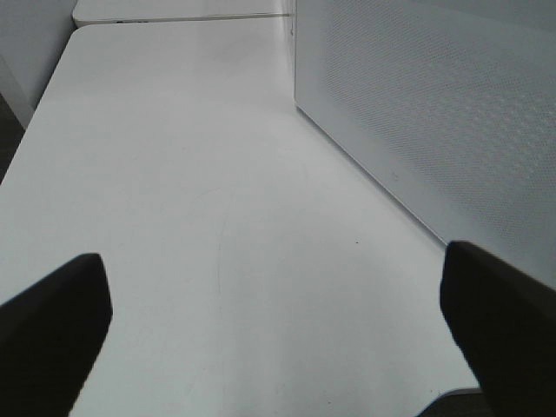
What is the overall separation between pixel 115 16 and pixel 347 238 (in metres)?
0.55

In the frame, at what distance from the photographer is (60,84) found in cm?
59.9

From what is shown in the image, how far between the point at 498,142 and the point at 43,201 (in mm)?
442

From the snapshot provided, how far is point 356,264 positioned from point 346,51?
0.20 meters

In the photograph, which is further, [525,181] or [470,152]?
[470,152]

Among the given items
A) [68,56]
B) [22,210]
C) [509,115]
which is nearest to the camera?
[509,115]

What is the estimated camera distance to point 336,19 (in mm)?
400

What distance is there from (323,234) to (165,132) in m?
0.24

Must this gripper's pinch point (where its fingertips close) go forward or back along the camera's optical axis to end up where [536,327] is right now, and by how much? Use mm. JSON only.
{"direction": "back", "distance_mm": 37}

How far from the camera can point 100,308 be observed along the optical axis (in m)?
0.12

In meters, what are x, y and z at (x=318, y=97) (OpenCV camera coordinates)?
(0.048, -0.105, 0.489)

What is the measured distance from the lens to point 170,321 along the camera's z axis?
0.38 m

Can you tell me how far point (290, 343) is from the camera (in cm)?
36.3

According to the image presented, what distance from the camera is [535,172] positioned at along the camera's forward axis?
0.956 ft

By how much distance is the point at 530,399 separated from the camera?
86 millimetres

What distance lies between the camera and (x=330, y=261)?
411 mm

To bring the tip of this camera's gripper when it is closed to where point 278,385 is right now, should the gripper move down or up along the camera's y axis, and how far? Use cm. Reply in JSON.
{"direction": "down", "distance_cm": 12.4}

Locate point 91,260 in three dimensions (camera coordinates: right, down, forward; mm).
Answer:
(-48, 18, 112)

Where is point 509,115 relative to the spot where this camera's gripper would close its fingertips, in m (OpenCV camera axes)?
(0.156, -0.082, 0.169)

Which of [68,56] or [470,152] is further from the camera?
[68,56]

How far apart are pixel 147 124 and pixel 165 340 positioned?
282 mm

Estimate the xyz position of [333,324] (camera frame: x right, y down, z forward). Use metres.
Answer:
(0.049, 0.117, 0.372)

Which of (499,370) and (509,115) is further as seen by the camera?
(509,115)

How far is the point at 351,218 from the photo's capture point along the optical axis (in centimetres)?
44.3

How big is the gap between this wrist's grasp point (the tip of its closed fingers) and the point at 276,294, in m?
0.28

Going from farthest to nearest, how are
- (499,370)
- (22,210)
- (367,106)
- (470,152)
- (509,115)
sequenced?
(22,210)
(367,106)
(470,152)
(509,115)
(499,370)

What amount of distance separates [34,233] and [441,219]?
40.3 centimetres
